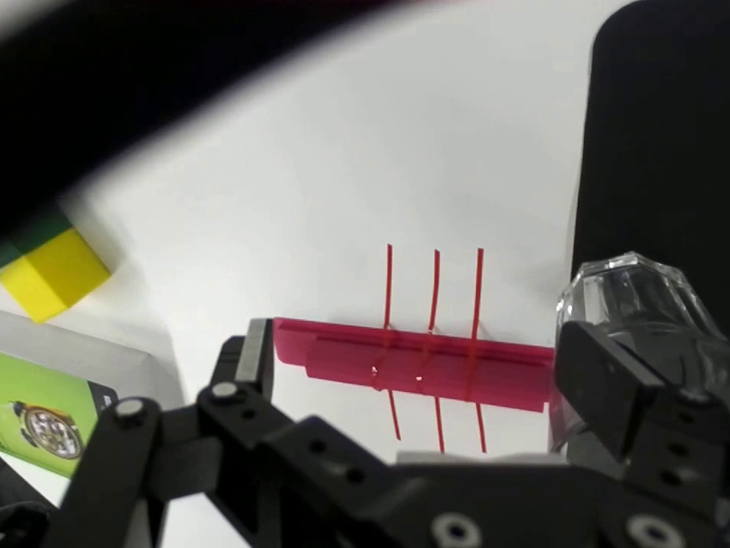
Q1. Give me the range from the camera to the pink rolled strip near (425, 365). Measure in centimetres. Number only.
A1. 33.4

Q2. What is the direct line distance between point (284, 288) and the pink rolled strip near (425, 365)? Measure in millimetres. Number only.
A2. 108

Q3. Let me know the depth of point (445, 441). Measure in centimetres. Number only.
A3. 39.2

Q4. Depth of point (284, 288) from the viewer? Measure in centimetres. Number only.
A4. 35.9

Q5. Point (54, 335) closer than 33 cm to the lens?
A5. Nope

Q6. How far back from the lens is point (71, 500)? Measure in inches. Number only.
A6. 3.1

